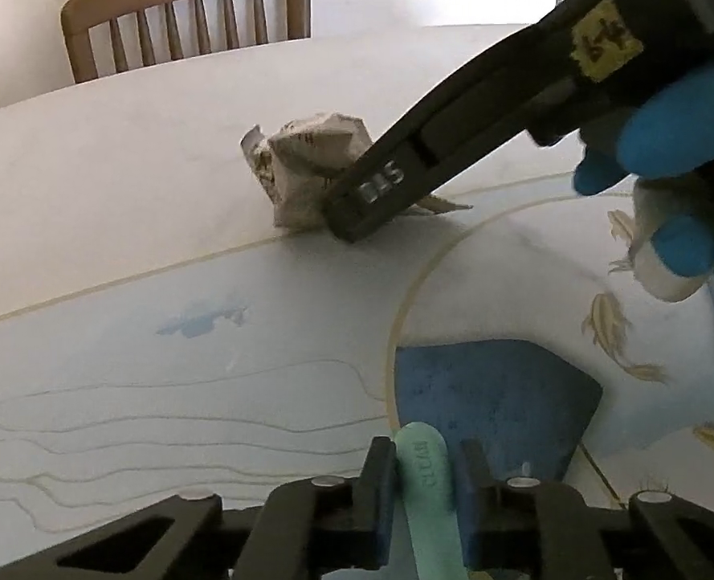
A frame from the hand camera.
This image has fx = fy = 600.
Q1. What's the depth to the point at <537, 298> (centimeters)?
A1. Close to 21.7 cm.

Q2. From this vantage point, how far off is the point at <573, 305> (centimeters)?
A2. Around 21.2 cm.

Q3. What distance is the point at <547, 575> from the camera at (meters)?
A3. The depth is 0.066 m.

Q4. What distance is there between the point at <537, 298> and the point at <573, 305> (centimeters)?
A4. Close to 1.4 cm.

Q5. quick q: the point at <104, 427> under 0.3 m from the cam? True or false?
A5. True.

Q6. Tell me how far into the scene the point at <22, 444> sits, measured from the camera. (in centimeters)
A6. About 17.1 cm from the camera.

